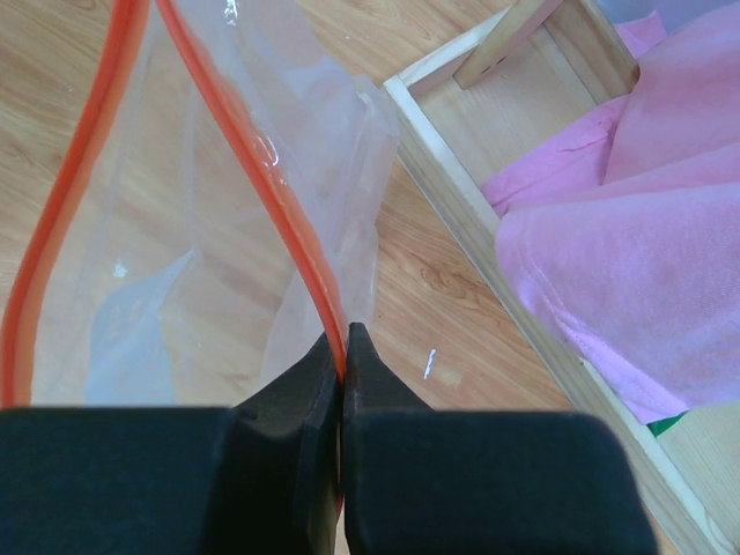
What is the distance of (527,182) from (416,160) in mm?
119

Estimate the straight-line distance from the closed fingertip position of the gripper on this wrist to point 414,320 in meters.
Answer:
0.24

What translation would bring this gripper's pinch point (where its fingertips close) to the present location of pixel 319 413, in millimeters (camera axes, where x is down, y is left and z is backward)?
(4, 1, 73)

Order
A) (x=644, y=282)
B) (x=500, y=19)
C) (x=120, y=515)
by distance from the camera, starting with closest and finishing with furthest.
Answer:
(x=120, y=515) → (x=644, y=282) → (x=500, y=19)

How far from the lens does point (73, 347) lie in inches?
12.76

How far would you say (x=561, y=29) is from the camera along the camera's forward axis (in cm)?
44.1

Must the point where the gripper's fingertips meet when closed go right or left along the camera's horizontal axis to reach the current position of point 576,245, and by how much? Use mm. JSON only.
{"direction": "right", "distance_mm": 88}

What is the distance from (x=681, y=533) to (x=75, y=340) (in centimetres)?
53.2

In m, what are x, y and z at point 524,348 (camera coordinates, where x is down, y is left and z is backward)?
(0.067, -0.144, -0.408)

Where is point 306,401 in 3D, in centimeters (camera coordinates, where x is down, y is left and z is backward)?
(2.3, 1.1, -8.2)

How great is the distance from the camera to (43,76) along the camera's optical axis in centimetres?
33.1

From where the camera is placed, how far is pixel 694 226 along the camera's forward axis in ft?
0.45

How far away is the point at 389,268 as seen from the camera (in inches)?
15.09

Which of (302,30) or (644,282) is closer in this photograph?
(644,282)

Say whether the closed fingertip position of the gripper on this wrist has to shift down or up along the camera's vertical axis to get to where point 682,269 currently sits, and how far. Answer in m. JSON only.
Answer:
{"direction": "up", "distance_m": 0.021}

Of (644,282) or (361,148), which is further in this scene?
(361,148)

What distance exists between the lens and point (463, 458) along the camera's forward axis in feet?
0.10

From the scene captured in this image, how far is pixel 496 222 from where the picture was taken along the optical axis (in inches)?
14.02

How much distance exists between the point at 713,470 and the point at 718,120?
1.145 feet

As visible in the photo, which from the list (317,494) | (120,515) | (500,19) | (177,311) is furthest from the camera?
(500,19)

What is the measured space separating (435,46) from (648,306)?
35.2 cm

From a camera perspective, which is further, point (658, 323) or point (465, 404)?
point (465, 404)

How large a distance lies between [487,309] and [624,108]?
0.24 metres

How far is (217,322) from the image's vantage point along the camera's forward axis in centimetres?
34.1

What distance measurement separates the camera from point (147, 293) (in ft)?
1.10

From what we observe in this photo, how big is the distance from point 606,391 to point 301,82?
36.2 centimetres

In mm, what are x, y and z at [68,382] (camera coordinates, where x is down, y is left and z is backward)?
(78, 216, -323)
